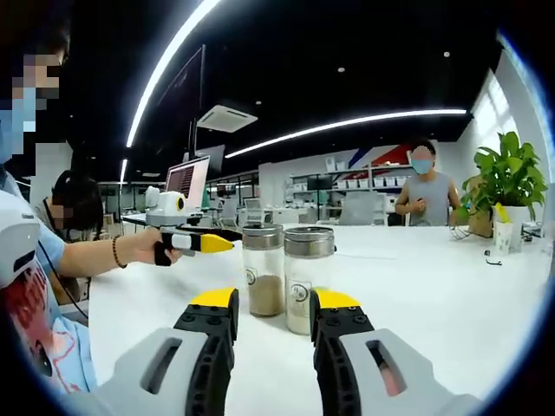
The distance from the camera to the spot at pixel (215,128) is 3364 millimeters.
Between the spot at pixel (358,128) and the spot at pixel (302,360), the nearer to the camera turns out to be the spot at pixel (302,360).
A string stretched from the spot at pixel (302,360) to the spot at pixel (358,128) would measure 4950 millimeters.
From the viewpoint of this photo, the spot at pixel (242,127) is 3819 millimeters away.
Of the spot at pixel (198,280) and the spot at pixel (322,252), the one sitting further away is the spot at pixel (198,280).
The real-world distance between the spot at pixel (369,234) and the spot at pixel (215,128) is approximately 3552 millimeters.
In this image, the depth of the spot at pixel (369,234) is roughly 758 millimeters.
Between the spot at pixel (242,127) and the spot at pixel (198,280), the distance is 4039 millimeters.
